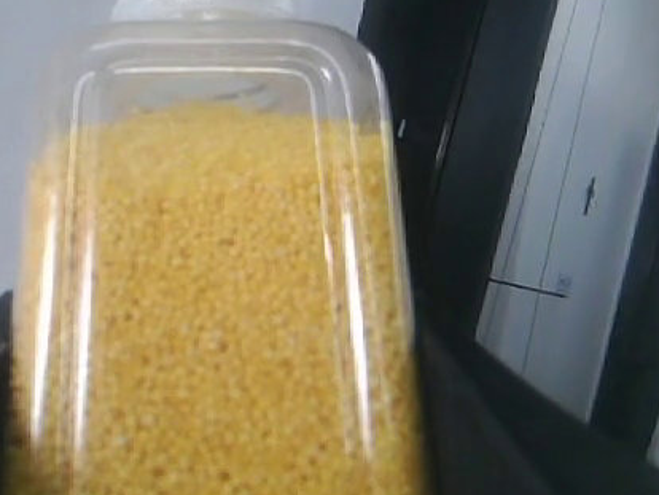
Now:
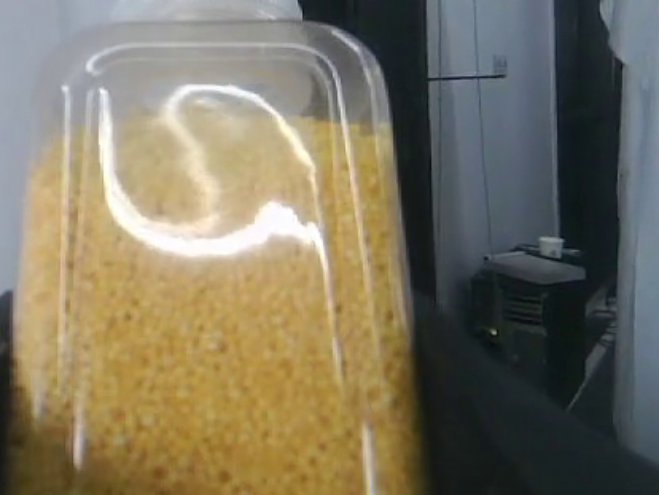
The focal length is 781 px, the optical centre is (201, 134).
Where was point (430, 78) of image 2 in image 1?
[492, 279]
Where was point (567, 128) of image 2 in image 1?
[614, 366]
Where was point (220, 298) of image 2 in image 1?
moved
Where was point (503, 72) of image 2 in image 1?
[565, 292]
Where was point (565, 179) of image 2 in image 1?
[599, 417]
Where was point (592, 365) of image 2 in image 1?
out of view
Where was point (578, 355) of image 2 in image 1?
out of view
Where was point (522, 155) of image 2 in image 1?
[562, 380]
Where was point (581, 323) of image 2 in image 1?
out of view
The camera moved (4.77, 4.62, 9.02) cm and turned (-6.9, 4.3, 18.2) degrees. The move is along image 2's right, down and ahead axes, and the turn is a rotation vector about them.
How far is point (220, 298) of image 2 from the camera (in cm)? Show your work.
Same point in image 1: it moved, so can't triangulate
Depth ≈ 8.9 cm
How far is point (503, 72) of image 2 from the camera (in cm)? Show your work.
Same point in image 1: (565, 292)
Lens distortion: small
Corrected for the turn = (565, 292) rotated by (6.9, -4.3, -18.2) degrees = (509, 87)
Shift in y = 87 − 72 = 15 px
Pixels from centre = 87 − 134 = -47 px
Depth = (focal length × move down − pixels from centre × move ahead) / shift = (781 × 4.62 − (-47) × 9.02) / 15 = (3608.22 − (-423.94)) / 15 = 4032.16 / 15 = 268.8 cm
